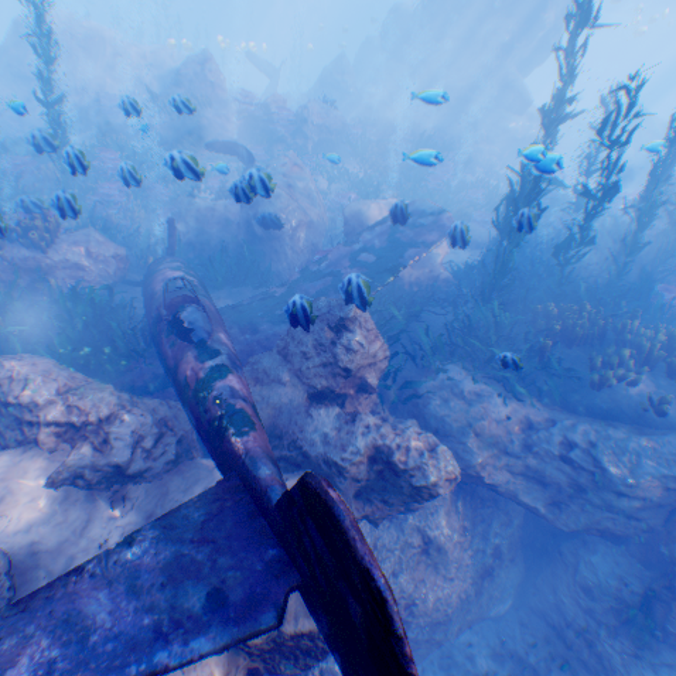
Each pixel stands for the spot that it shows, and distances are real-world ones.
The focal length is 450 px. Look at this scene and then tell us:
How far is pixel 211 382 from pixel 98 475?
207cm

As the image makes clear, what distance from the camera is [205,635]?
127 inches

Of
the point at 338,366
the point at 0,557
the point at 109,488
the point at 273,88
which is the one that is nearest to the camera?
the point at 0,557

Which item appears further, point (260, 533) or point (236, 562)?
point (260, 533)

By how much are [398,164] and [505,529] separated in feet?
54.2

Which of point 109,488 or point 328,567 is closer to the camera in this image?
point 328,567

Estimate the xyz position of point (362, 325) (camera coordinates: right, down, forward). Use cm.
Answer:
(38, -20, 728)

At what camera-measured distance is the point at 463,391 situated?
937 cm

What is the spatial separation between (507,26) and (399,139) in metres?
10.5

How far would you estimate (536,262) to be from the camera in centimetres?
1362

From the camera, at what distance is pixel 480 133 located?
89.7ft

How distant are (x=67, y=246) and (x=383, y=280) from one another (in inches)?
295

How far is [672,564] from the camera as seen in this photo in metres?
8.10

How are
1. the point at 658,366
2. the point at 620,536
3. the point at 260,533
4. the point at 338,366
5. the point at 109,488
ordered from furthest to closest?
the point at 658,366 → the point at 620,536 → the point at 338,366 → the point at 109,488 → the point at 260,533

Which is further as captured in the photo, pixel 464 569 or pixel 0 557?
pixel 464 569

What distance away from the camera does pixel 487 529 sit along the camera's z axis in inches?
366

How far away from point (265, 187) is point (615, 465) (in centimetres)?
790

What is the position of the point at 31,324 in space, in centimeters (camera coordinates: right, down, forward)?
(-601, -27, 851)

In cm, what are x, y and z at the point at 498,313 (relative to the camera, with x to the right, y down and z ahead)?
(354, -57, 1030)

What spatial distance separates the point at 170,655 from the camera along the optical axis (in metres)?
3.10

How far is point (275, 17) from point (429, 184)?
48.9 metres

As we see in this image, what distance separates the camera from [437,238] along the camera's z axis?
1026 centimetres

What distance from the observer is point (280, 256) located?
42.5ft
